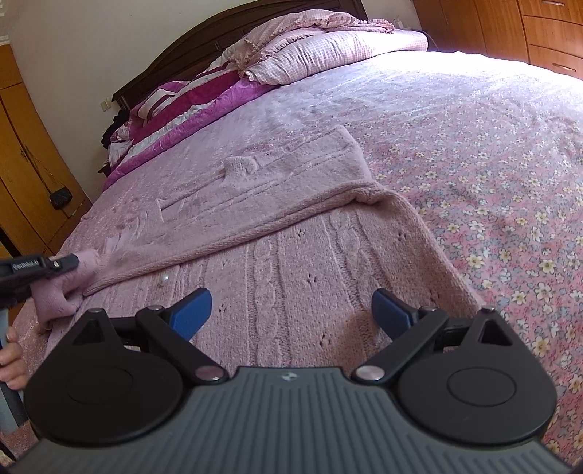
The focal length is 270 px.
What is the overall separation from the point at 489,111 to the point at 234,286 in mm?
394

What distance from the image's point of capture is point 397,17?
5.217ft

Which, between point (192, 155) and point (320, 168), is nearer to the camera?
point (320, 168)

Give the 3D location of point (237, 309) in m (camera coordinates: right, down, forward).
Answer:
(-0.039, 0.059, 0.191)

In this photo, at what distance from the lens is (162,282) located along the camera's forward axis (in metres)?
0.246

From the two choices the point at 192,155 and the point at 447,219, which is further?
the point at 192,155

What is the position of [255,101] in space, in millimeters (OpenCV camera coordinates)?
(-148, -528, 1043)

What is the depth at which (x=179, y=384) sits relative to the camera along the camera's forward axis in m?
0.049

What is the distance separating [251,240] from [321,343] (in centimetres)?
12.6

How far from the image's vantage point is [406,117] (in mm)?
349

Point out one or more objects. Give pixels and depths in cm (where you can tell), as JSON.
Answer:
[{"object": "pink flowered cover", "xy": [491, 153], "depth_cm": 21.6}, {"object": "pink checked quilt", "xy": [328, 43], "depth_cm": 102.3}, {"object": "pale pink knitted sweater", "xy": [291, 263], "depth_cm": 20.7}, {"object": "wooden wardrobe", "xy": [26, 153]}]

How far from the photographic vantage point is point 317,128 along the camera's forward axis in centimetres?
44.5

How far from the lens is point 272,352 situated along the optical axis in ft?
0.509

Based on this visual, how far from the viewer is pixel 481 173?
7.79 inches

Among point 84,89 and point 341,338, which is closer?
point 341,338

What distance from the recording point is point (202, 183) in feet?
1.372

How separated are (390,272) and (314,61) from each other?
1.165 m

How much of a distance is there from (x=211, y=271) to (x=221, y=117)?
3.469ft
